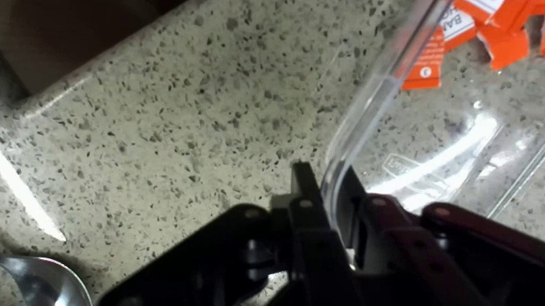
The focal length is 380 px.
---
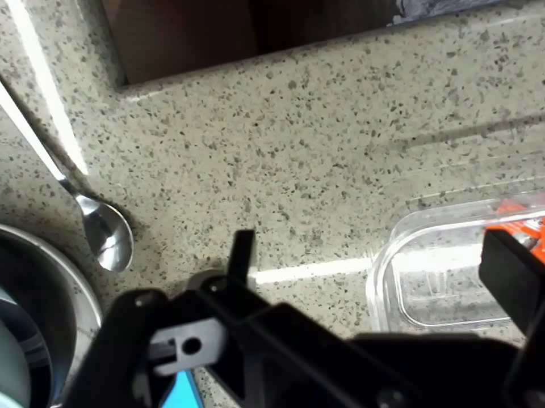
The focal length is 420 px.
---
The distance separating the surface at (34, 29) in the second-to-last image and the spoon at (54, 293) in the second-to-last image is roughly 21 cm.
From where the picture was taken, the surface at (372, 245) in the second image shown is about 31 cm away.
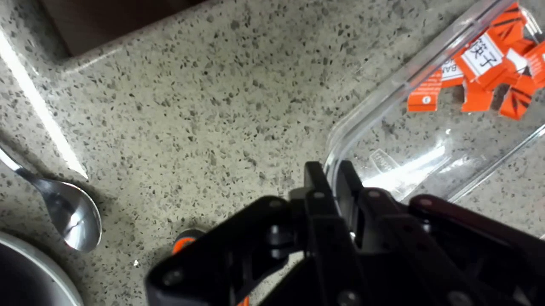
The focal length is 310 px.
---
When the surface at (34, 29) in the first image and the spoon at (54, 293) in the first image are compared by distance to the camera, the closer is the spoon at (54, 293) in the first image.
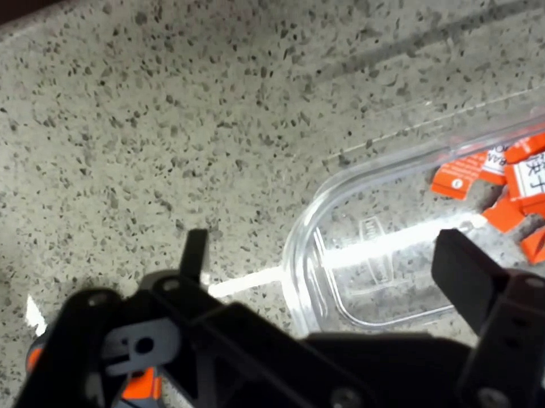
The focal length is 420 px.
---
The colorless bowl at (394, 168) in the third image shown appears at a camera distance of 23 cm.
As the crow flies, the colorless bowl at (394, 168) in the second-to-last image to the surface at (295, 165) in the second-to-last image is 7 cm.
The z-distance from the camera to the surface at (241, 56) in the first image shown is 19 cm.
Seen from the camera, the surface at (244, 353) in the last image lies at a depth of 8 cm.
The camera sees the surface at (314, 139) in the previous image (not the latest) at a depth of 22 cm.
